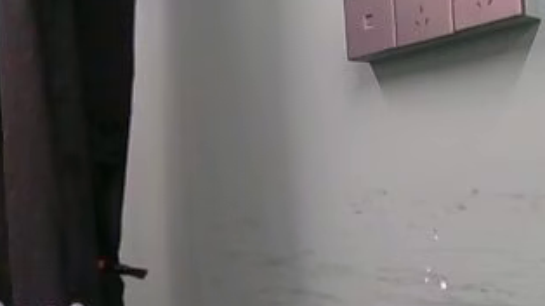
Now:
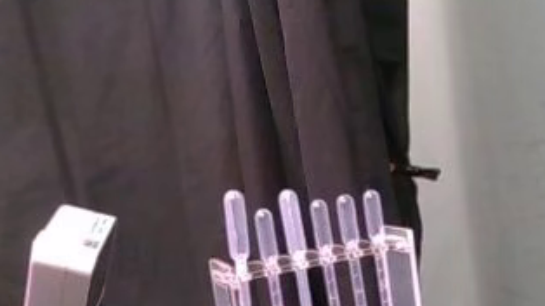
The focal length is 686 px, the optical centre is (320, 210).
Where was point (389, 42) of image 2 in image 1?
[110, 147]
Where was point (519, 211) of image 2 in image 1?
out of view
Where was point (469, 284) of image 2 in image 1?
out of view
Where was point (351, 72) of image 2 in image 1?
[69, 175]
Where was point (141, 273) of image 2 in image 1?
out of view
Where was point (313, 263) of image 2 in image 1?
out of view
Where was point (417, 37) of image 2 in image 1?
[137, 142]
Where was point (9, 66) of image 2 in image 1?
out of view
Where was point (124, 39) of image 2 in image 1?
out of view
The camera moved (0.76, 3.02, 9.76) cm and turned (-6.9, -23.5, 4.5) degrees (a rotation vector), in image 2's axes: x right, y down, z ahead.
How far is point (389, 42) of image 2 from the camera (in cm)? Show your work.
In image 1: (110, 147)
Lens distortion: small
Without the rotation = (110, 147) rotated by (6.9, 23.5, -4.5) degrees = (389, 71)
Disparity in y = 71 − 42 = 29 px
Pixels from centre = 71 − 210 = -139 px
Depth = (focal length × move down − pixels from centre × move ahead) ÷ disparity = (686 × 3.02 − (-139) × 9.76) ÷ 29 = (2071.72 − (-1356.64)) ÷ 29 = 3428.36 ÷ 29 = 118.2 cm
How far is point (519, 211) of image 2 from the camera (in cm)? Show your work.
In image 1: out of view, so can't triangulate
Depth by eye ≈ 114.2 cm
